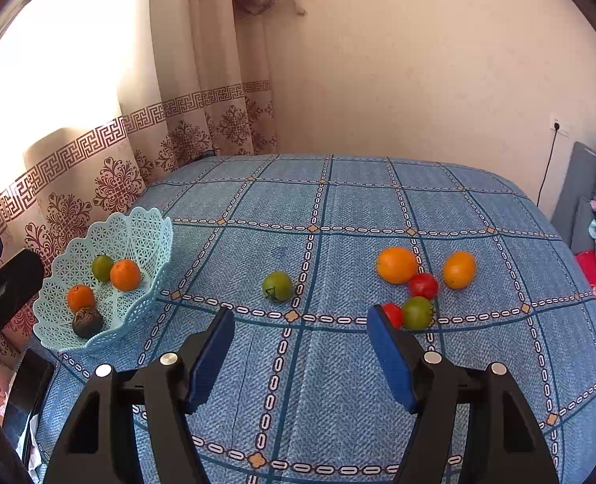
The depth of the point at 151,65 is 37.6 centimeters.
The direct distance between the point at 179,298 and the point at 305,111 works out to 104.2 centimeters.
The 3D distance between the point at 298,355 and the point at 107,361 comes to 19.4 centimeters.
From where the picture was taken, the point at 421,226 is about 29.5 centimeters away.
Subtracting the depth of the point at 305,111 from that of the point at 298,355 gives -83.7 centimeters.
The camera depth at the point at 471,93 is 73.3 centimeters.
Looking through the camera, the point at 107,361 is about 16.6 centimeters away.
